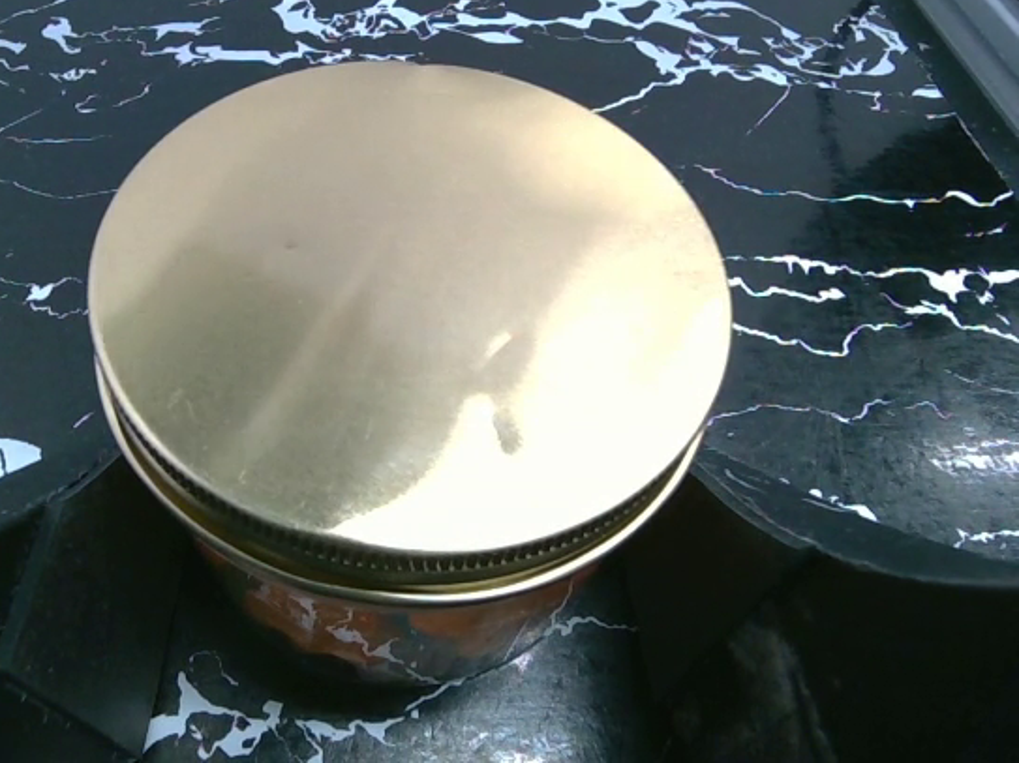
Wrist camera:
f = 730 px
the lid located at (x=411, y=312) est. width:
7.7 centimeters.
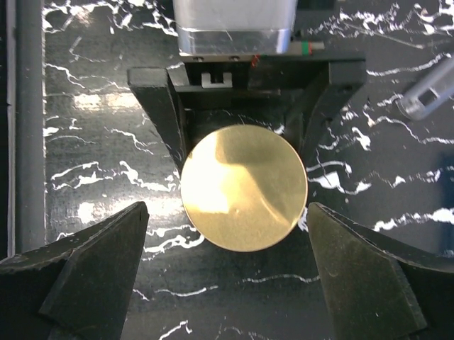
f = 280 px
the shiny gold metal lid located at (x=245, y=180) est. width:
8.0 centimeters.
